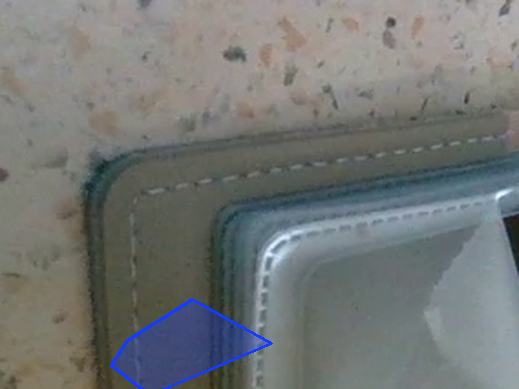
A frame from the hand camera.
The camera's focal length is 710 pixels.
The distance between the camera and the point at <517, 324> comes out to 0.097 meters.
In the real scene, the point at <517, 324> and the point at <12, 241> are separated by 0.067 meters, point to point.
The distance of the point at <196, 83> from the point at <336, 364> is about 0.038 meters.
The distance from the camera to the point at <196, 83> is 0.076 meters.
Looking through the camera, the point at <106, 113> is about 0.070 meters away.
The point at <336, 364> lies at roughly 0.087 meters from the camera.
